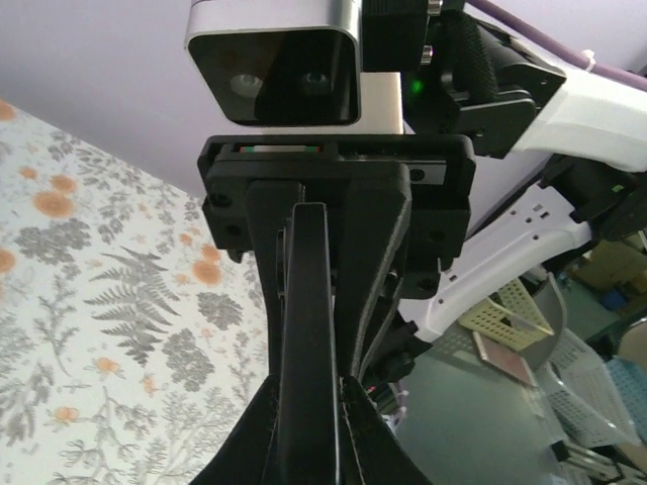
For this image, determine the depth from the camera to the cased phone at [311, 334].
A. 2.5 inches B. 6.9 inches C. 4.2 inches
A

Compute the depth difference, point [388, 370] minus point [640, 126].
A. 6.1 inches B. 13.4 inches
A

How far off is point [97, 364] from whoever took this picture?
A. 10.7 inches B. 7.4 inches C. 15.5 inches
C

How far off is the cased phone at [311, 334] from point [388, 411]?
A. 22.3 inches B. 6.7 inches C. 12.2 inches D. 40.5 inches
A

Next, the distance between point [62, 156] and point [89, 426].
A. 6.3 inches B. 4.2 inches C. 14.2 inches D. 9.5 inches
C

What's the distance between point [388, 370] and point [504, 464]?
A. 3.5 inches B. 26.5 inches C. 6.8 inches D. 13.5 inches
D

